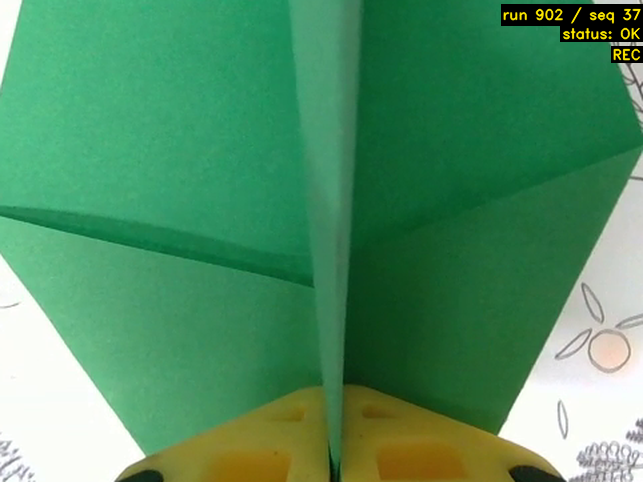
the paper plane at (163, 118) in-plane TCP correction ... Left: 3 cm, then up: 5 cm
